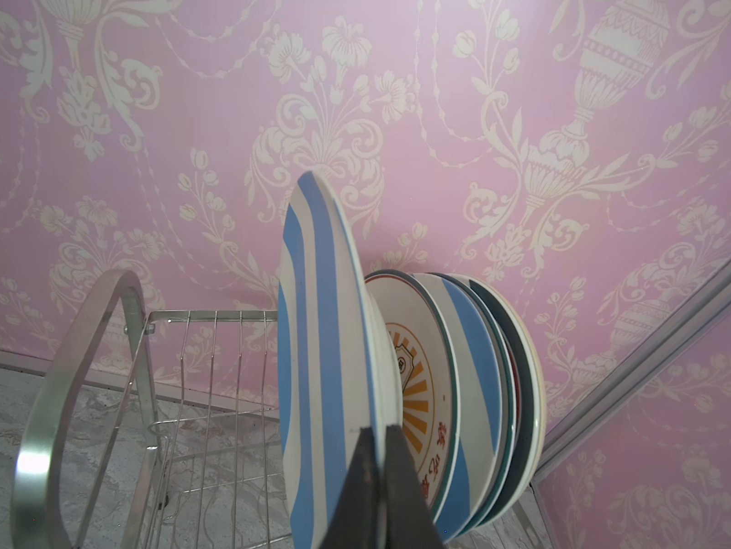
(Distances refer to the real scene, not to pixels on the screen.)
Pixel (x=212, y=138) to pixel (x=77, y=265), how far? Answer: 303 millimeters
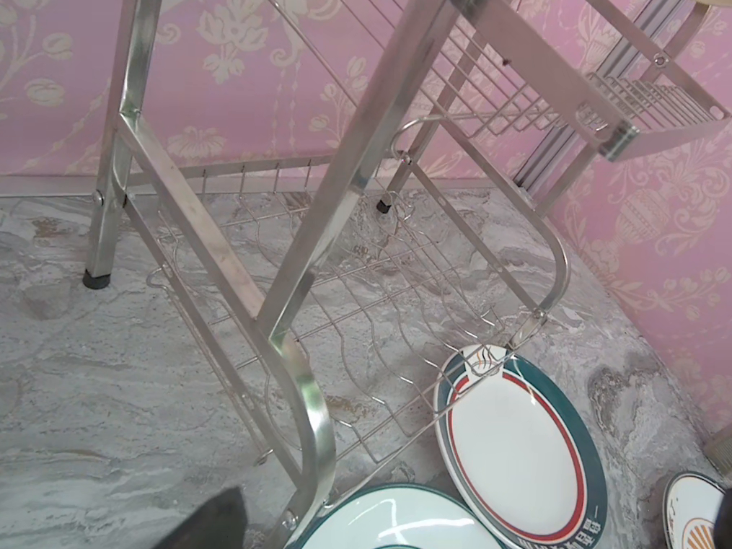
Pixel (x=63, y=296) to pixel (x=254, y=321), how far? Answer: 210 millimeters
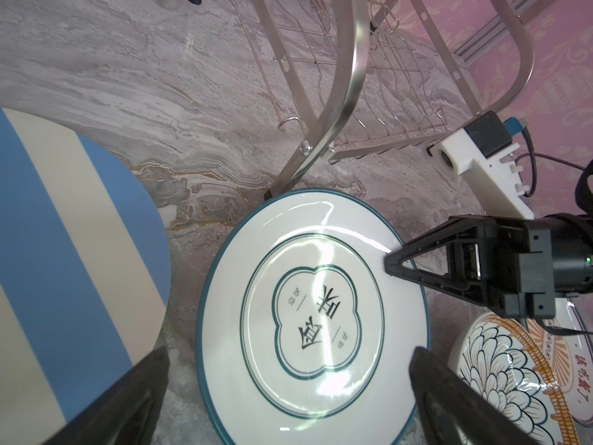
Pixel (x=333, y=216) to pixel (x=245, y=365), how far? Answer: 128 millimeters
